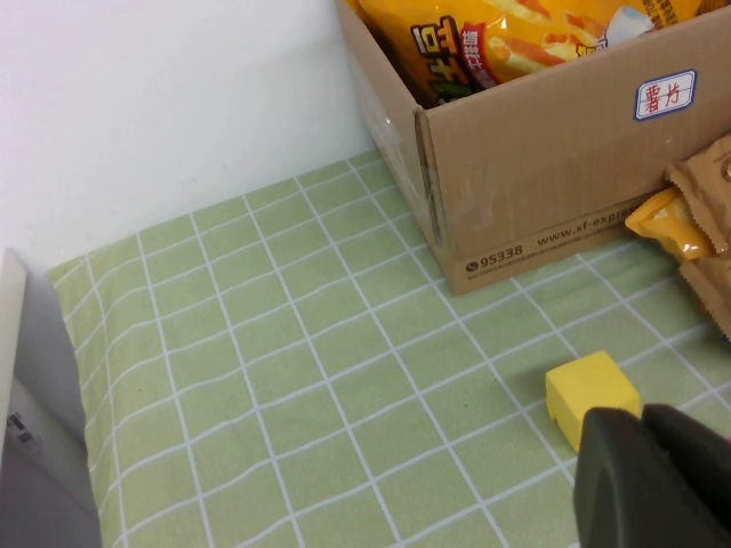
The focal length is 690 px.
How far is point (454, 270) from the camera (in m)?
0.48
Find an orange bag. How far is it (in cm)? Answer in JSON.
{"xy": [458, 48], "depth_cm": 46.1}
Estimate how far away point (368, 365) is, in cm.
47.4
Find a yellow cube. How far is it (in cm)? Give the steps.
Location: (587, 383)
Endpoints: (552, 418), (624, 375)
Apparent span = √((624 − 552)² + (418 − 375)²) = 84 px
True span ≈ 5.1 cm
Distance from the camera = focal length × true span ÷ apparent span = 690 × 5.1 ÷ 84 = 41.9 cm
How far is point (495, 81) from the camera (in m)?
0.46
